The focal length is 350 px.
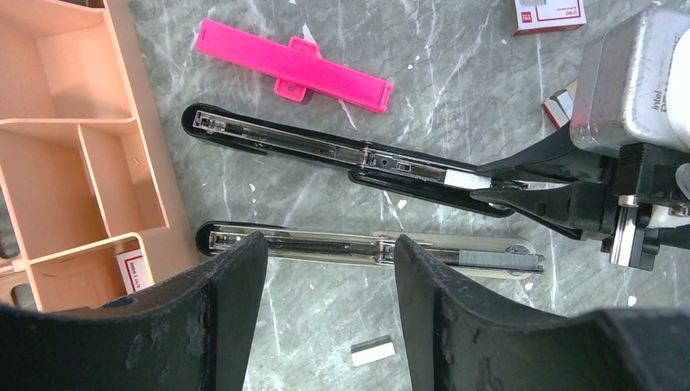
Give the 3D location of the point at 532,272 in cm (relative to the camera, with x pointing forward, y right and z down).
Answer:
(29.1, 15.7, 6.2)

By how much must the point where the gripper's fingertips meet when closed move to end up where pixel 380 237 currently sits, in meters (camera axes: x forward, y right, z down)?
(0.137, 0.036, 0.015)

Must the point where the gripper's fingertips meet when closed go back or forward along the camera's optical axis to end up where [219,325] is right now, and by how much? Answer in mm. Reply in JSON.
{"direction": "back", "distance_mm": 58}

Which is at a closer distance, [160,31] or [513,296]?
[160,31]

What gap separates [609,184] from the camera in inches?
6.01

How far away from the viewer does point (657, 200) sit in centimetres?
11.2

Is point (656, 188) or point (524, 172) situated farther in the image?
point (524, 172)

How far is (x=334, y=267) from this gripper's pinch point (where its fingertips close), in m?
0.157

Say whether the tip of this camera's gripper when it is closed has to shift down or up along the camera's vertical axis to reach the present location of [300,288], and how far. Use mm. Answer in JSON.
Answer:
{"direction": "down", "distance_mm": 60}

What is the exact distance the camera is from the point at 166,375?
65 millimetres

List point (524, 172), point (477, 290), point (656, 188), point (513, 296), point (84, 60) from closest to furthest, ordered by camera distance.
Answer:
point (477, 290) → point (656, 188) → point (524, 172) → point (84, 60) → point (513, 296)

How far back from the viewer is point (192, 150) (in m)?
0.290

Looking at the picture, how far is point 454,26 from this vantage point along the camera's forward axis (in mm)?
316

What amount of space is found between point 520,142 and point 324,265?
0.692ft

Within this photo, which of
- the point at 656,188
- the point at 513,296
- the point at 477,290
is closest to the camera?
the point at 477,290

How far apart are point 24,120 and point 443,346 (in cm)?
25.5

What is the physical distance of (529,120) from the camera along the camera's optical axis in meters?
0.322

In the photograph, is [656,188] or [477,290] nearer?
[477,290]

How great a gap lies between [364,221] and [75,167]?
0.746 feet

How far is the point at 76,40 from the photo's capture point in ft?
0.839

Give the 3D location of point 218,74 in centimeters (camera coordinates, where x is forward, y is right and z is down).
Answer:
(29.3, -10.5, -10.3)

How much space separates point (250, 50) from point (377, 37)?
111 millimetres

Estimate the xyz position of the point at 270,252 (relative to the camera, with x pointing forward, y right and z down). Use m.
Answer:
(0.276, -0.058, 0.043)

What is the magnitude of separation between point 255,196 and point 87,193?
0.126 m

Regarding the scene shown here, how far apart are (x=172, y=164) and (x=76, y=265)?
0.098 m

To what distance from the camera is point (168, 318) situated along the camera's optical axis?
0.215ft

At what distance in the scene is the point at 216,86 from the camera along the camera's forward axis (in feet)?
0.962
